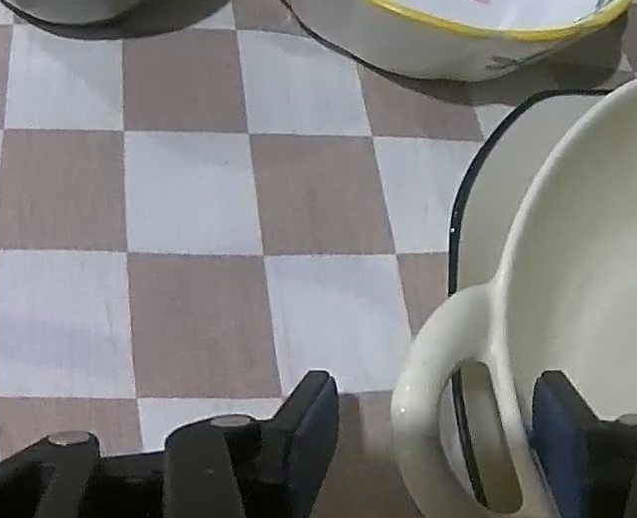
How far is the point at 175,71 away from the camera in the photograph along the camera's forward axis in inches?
8.30

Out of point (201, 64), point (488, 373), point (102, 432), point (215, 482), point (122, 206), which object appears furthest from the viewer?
point (201, 64)

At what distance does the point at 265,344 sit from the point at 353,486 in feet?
0.134

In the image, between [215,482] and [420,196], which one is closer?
[215,482]

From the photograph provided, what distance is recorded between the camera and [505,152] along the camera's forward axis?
17.2 cm

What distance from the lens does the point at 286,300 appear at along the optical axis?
19.0cm

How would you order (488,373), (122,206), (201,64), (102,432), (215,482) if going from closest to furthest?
(215,482)
(488,373)
(102,432)
(122,206)
(201,64)

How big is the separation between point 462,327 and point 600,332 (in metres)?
0.065

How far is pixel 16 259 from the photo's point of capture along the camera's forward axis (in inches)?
7.10

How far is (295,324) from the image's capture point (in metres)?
0.188

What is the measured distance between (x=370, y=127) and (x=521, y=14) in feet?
0.240

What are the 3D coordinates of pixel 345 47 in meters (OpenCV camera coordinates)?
(0.007, -0.064, 0.219)

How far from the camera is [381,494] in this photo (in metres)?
0.173

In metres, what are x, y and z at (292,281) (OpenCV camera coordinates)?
(-0.007, 0.006, 0.192)

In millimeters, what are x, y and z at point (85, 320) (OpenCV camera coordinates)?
(-58, 16, 178)

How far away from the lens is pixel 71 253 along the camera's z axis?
184mm

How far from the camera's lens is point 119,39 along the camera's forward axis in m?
0.212

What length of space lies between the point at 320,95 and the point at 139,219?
2.60 inches

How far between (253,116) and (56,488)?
146 mm

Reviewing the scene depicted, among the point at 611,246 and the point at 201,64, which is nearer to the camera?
the point at 611,246

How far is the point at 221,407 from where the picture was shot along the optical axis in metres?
0.176

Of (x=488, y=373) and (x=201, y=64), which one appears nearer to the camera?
(x=488, y=373)

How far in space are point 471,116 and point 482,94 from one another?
0.010 meters
